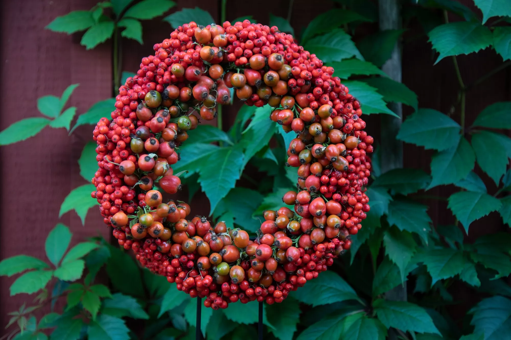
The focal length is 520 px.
depth of the green leaf seen at (x=325, y=290)
From the lens, the green leaf seen at (x=325, y=290) is about 25.9 inches away.
What's the range from the camera to the berry wreath seen at (x=167, y=128)?
Seen from the camera, the berry wreath seen at (x=167, y=128) lies at a depth of 19.1 inches.
quick check: the spot at (x=131, y=288) or the spot at (x=331, y=89) closer to cam?
Looking at the spot at (x=131, y=288) and the spot at (x=331, y=89), the camera sits closer to the spot at (x=331, y=89).
Range to the spot at (x=269, y=84)?
The camera is separated from the spot at (x=269, y=84) by 18.9 inches.
Depth reading at the spot at (x=216, y=67)?
The depth of the spot at (x=216, y=67) is 18.9 inches.
